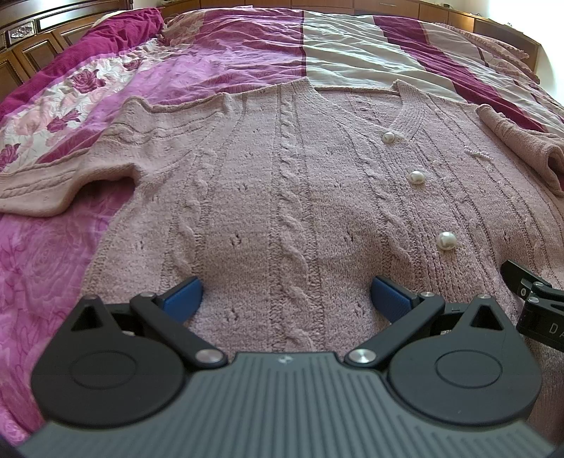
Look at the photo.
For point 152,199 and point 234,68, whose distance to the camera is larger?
Point 234,68
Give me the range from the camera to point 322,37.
25.9 inches
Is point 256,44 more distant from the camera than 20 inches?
Yes
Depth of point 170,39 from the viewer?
35.8 inches
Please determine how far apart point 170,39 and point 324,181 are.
46.8 inches
